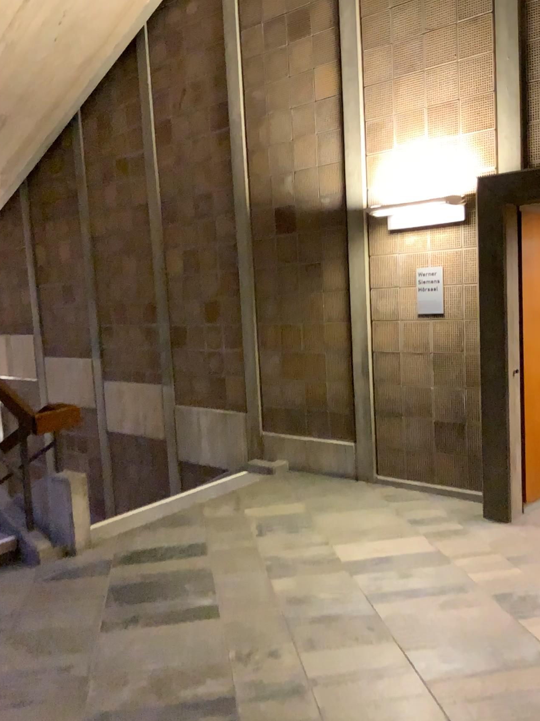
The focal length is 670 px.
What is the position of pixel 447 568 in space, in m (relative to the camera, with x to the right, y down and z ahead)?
(0.99, 1.16, 3.77)

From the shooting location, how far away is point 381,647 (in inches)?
117

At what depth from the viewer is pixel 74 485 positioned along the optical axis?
4.32 meters

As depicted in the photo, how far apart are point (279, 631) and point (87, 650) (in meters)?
0.89

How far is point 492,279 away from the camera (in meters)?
4.49

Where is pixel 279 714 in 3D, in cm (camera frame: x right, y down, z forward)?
(4, 134, 255)

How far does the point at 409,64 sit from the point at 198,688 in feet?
14.1

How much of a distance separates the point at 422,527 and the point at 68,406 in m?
2.47

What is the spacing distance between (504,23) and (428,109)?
70cm

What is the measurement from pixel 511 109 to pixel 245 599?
138 inches

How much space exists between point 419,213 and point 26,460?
128 inches

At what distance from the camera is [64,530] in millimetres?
4302

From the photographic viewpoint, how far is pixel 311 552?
4.09 meters

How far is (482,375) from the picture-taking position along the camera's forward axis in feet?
15.1

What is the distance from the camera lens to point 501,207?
440cm

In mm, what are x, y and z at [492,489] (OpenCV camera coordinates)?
(1499, 868, 4571)

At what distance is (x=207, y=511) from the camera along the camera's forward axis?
4.93 metres

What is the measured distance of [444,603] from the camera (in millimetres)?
3362
